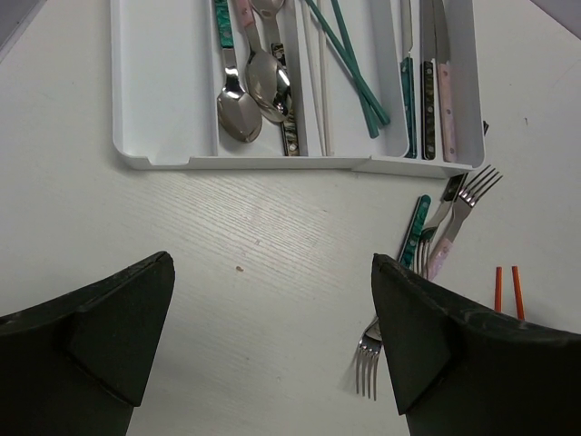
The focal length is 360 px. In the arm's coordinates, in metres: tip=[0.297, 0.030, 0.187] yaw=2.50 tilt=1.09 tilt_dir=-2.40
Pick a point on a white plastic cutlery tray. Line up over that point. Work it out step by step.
White plastic cutlery tray: at (168, 70)
Going straight down, the gripper lands at: (215, 272)
Error right in the picture: about -0.049 m
Error up in the picture: about 0.181 m
Picture right, in the arm's axes = (cos(yaw), sin(yaw)) = (cos(2.50), sin(2.50)) = (-0.801, 0.598)
Picture up, in the arm's axes = (-sin(yaw), cos(yaw)) = (-0.598, -0.801)
Move = error right * picture right + error up * picture up = -0.049 * (-0.801, 0.598) + 0.181 * (-0.598, -0.801) = (-0.069, -0.174) m
New position = tip + move = (0.297, 0.030) + (-0.069, -0.174) = (0.228, -0.144) m
Distance to move = sqrt((-0.069)^2 + (-0.174)^2) = 0.187 m
Lined up before the move (within 0.02 m)? 0.187 >= 0.02, so no
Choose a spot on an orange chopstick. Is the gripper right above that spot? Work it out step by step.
Orange chopstick: at (515, 268)
Going straight down, the gripper lands at: (215, 272)
Error right in the picture: about 0.346 m
Error up in the picture: about 0.006 m
Picture right, in the arm's axes = (cos(yaw), sin(yaw)) = (cos(2.50), sin(2.50)) = (-0.801, 0.598)
Picture up, in the arm's axes = (-sin(yaw), cos(yaw)) = (-0.598, -0.801)
Move = error right * picture right + error up * picture up = 0.346 * (-0.801, 0.598) + 0.006 * (-0.598, -0.801) = (-0.281, 0.202) m
New position = tip + move = (0.297, 0.030) + (-0.281, 0.202) = (0.016, 0.232) m
Distance to move = sqrt((-0.281)^2 + 0.202^2) = 0.346 m
Lined up (within 0.02 m)? 0.346 >= 0.02, so no
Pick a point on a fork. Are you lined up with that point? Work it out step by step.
Fork: at (470, 194)
Going straight down, the gripper lands at: (215, 272)
Error right in the picture: about 0.284 m
Error up in the picture: about 0.090 m
Picture right, in the arm's axes = (cos(yaw), sin(yaw)) = (cos(2.50), sin(2.50)) = (-0.801, 0.598)
Picture up, in the arm's axes = (-sin(yaw), cos(yaw)) = (-0.598, -0.801)
Move = error right * picture right + error up * picture up = 0.284 * (-0.801, 0.598) + 0.090 * (-0.598, -0.801) = (-0.281, 0.098) m
New position = tip + move = (0.297, 0.030) + (-0.281, 0.098) = (0.016, 0.128) m
Distance to move = sqrt((-0.281)^2 + 0.098^2) = 0.298 m
Lined up (within 0.02 m)? 0.298 >= 0.02, so no
